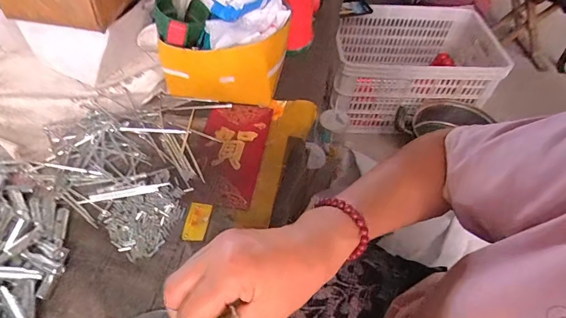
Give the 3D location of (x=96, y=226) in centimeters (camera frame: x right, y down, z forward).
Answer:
(-20.5, 7.4, 38.1)

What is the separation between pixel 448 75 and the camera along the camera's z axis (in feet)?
3.696

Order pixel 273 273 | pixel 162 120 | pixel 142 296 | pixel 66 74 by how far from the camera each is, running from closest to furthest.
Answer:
1. pixel 273 273
2. pixel 142 296
3. pixel 162 120
4. pixel 66 74

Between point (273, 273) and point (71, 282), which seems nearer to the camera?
point (273, 273)

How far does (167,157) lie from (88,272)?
0.515 feet

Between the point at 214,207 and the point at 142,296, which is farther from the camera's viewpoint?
the point at 214,207

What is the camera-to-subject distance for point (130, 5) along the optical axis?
506 millimetres

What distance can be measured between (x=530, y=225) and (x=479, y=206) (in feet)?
0.154

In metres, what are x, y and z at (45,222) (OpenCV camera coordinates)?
(-0.259, 0.069, 0.375)

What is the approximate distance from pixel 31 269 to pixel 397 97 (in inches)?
43.34

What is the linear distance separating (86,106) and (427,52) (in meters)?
1.343

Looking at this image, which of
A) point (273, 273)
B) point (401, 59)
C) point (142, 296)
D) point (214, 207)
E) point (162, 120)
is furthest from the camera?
point (401, 59)

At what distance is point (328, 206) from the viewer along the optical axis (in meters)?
0.324

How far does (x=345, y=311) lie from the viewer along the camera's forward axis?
0.457 metres

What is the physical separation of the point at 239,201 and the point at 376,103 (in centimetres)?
91.6

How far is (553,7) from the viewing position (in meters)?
1.470

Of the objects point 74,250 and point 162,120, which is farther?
point 162,120

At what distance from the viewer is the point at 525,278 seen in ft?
0.870

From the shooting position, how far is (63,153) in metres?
0.427

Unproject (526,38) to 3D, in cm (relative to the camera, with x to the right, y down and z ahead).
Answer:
(103.8, -51.7, 156.0)

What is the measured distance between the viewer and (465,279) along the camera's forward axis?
326 mm

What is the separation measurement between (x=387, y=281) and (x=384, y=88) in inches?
31.87

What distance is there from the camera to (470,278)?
32.2 cm
